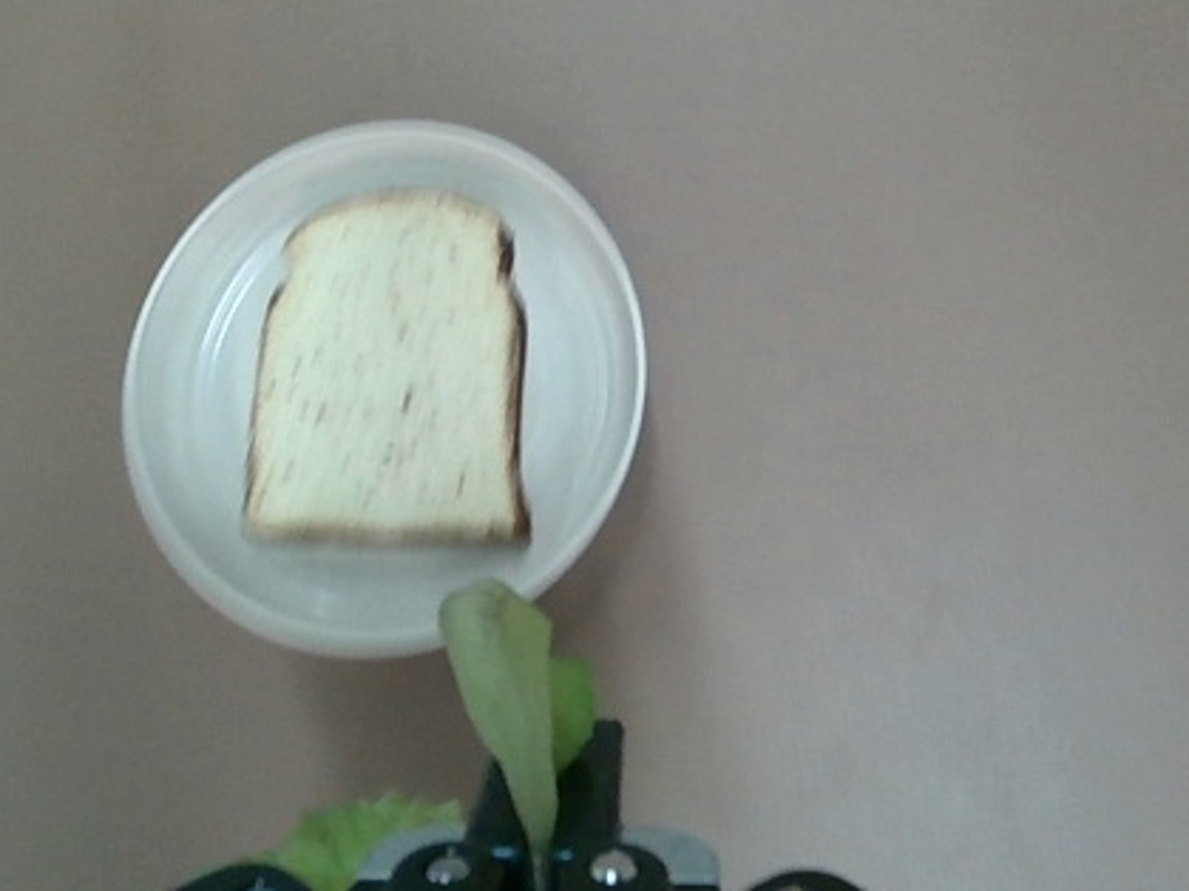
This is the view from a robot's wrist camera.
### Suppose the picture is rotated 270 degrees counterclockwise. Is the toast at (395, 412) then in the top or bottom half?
Top.

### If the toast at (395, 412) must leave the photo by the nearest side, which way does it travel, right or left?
Left.

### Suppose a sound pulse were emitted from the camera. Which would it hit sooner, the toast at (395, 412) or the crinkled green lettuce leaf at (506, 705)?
The crinkled green lettuce leaf.

